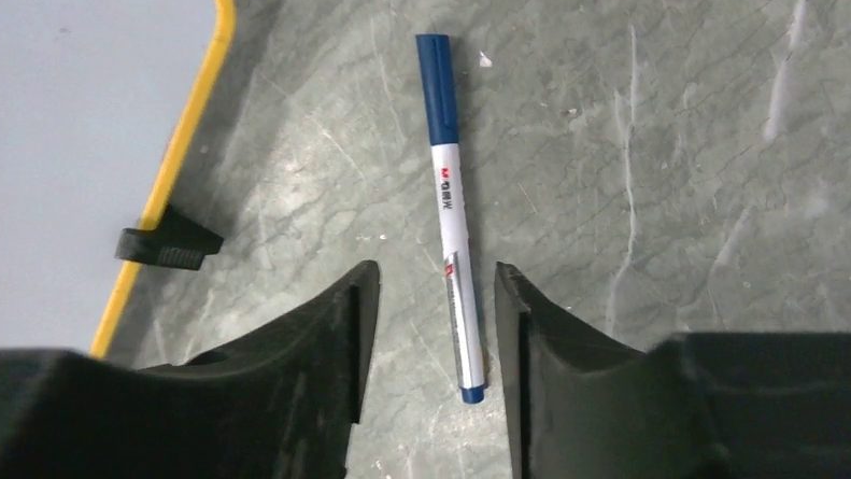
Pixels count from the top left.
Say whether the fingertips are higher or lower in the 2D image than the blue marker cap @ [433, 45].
lower
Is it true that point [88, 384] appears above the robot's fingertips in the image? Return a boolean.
false
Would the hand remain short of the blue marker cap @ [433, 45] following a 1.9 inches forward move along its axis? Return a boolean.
true
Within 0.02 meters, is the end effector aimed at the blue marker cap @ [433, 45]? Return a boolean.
false
